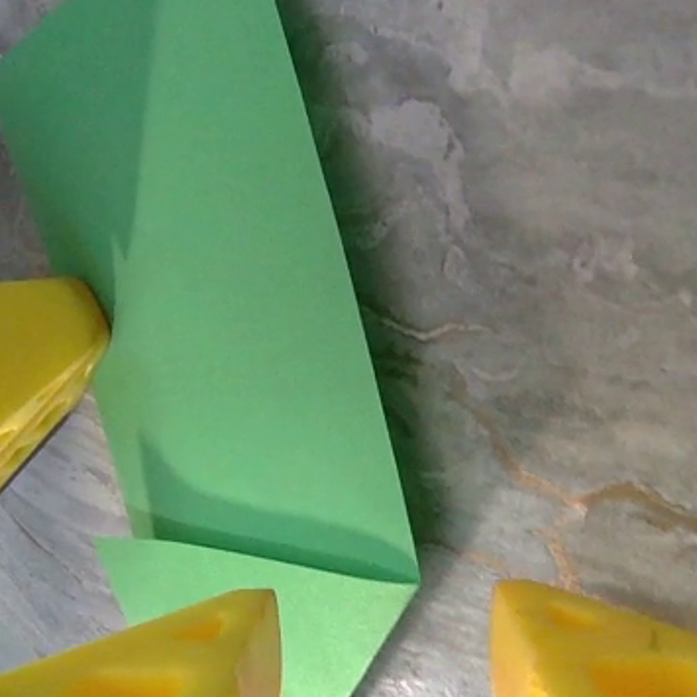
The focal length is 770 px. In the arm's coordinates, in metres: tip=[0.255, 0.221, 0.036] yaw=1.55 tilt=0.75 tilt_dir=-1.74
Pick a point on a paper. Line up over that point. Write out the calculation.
Paper: pixel (150, 108)
Going straight down, the gripper lands at: (488, 542)
Error right in the image ≈ -0.064 m
Error up in the image ≈ 0.058 m
Image right, in the arm's axes = (cos(yaw), sin(yaw)) = (cos(1.55), sin(1.55)) = (0.021, 1.000)
Image up, in the arm's axes = (-sin(yaw), cos(yaw)) = (-1.000, 0.021)
Move = error right · image right + error up · image up = -0.064 · (0.021, 1.000) + 0.058 · (-1.000, 0.021) = (-0.059, -0.063) m
Target = tip + move = (0.255, 0.221) + (-0.059, -0.063) = (0.196, 0.158) m
Length of the move = √((-0.059)² + (-0.063)²) = 0.086 m
Lined up already (within 0.02 m)? 0.086 ≥ 0.02, so no
